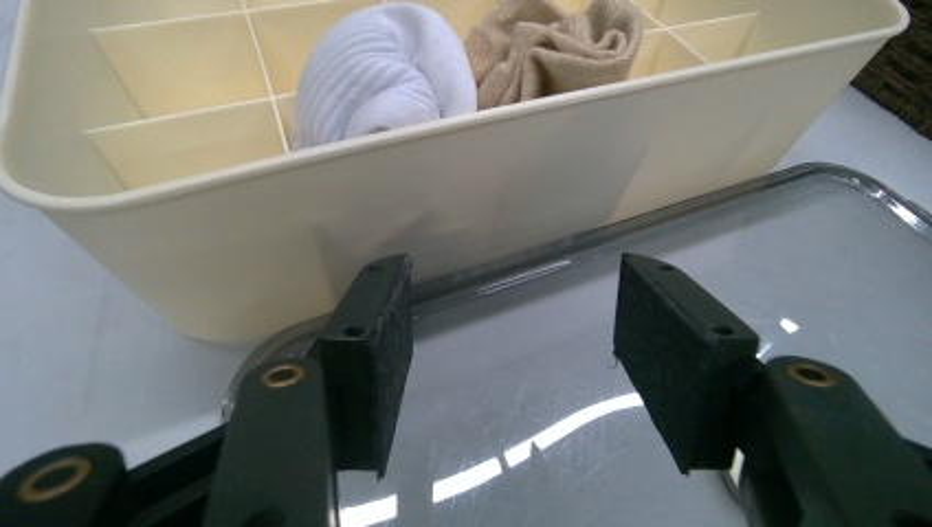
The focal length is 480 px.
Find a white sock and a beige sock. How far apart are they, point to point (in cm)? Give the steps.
White sock: pixel (379, 84), depth ~ 15.1 cm
Beige sock: pixel (550, 49), depth ~ 14.8 cm
Gap in the image plane ~ 5.5 cm
Depth gap = 15.1 - 14.8 = 0.3 cm
Total distance = sqrt(gap in the image plane**2 + depth gap**2) = sqrt(5.5**2 + 0.3**2) = 5.5 cm
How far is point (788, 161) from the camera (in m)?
0.24
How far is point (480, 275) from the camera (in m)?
0.18
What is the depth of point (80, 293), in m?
0.17
